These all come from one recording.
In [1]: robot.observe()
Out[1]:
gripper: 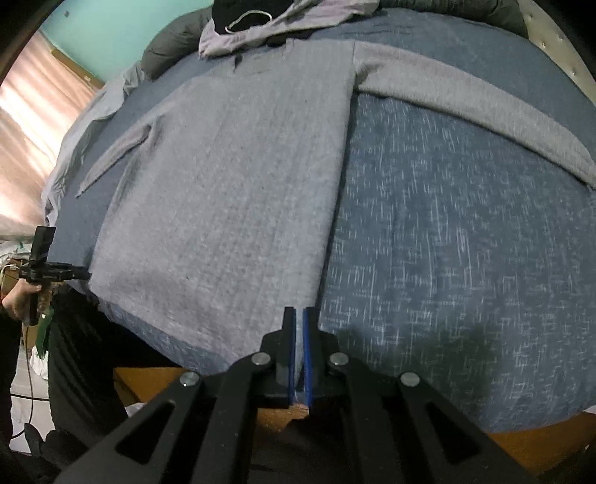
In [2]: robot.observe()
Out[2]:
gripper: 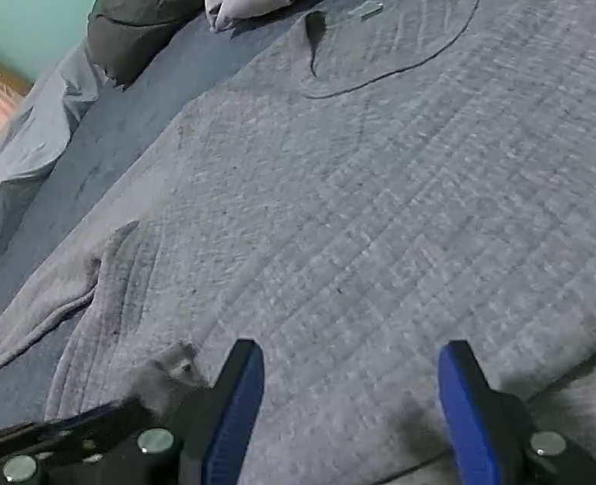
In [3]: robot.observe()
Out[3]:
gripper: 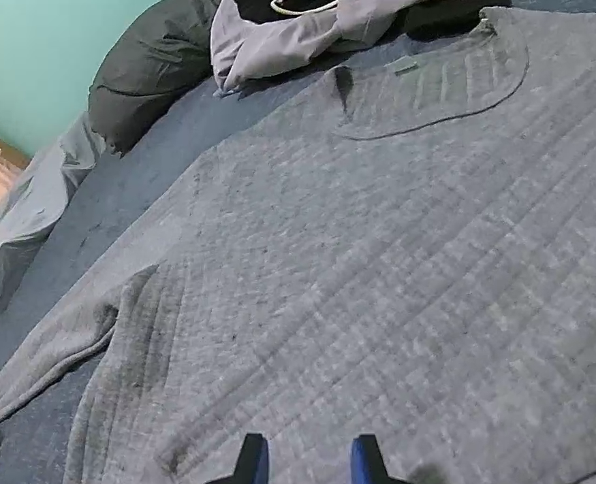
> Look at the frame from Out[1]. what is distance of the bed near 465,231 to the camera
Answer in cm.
16.4 cm
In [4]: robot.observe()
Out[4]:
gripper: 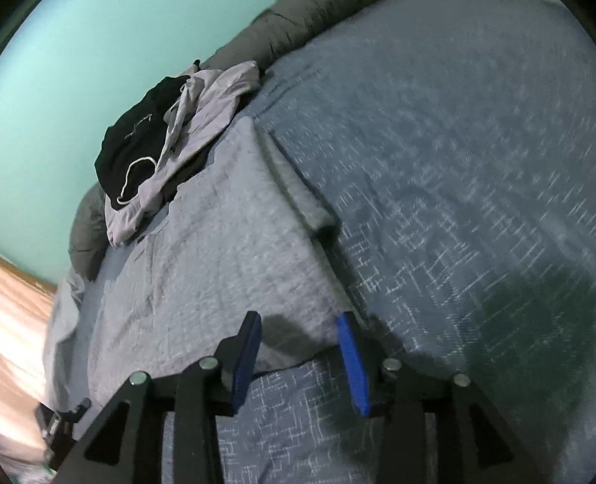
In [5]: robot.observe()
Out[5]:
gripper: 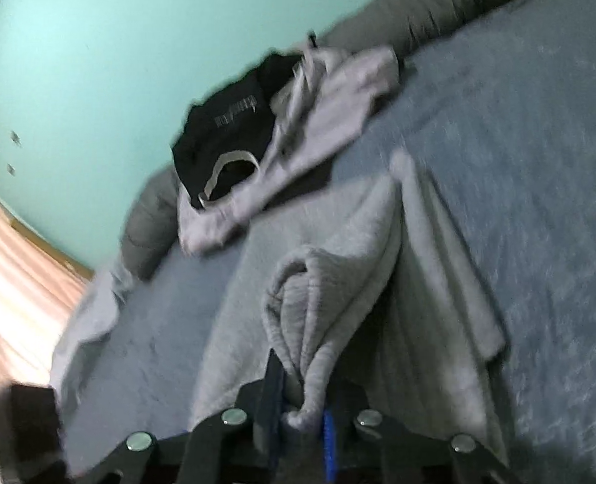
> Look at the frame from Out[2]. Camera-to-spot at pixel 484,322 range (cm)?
15.8 cm
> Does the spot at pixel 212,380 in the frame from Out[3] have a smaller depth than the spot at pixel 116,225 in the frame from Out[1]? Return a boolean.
true
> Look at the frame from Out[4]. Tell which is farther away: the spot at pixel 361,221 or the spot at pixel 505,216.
the spot at pixel 361,221
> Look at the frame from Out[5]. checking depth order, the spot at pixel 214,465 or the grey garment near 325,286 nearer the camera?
the spot at pixel 214,465
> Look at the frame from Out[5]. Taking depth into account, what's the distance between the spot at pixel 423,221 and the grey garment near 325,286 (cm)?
11.0 cm
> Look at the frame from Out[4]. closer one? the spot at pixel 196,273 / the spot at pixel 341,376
the spot at pixel 341,376
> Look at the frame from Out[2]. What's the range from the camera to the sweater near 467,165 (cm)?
20.0 cm
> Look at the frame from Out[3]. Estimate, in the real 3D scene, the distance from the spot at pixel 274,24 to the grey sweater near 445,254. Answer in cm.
43.9 cm
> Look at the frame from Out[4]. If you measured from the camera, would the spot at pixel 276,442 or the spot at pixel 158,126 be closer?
the spot at pixel 276,442
